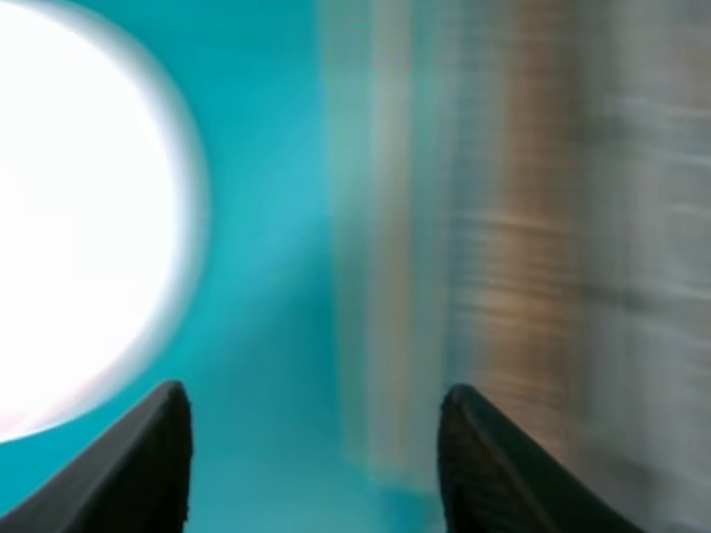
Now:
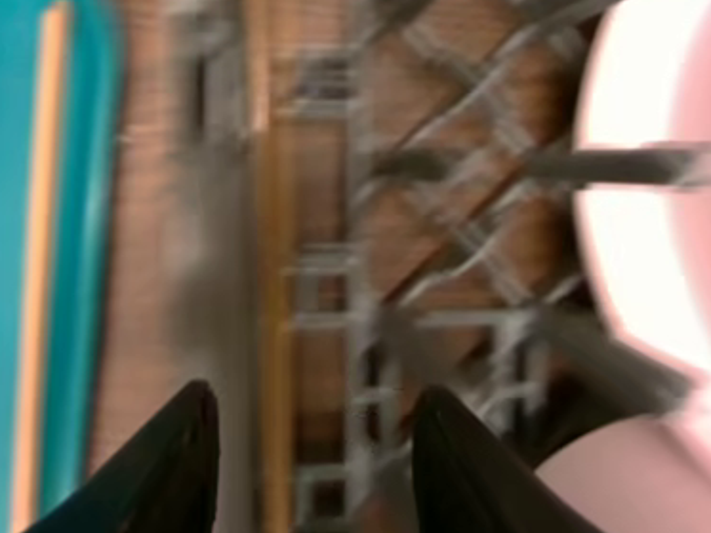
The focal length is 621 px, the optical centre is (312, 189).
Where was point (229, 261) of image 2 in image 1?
[559, 117]
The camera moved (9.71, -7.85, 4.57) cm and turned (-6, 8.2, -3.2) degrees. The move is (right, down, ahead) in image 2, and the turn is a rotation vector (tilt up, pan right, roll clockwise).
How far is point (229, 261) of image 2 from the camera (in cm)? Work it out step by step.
In image 1: (559, 117)
Lens distortion: small
With the camera's turn undone = (559, 117) rotated by (6, -8.2, 3.2) degrees = (469, 66)
Disparity in x = 469 - 229 = 240 px
Pixels from centre = 469 - 312 = 157 px
Depth = (focal length × move right - pixels from centre × move ahead) / disparity = (621 × 9.71 - 157 × 4.57) / 240 = (6029.91 - 717.49) / 240 = 5312.42 / 240 = 22.1 cm
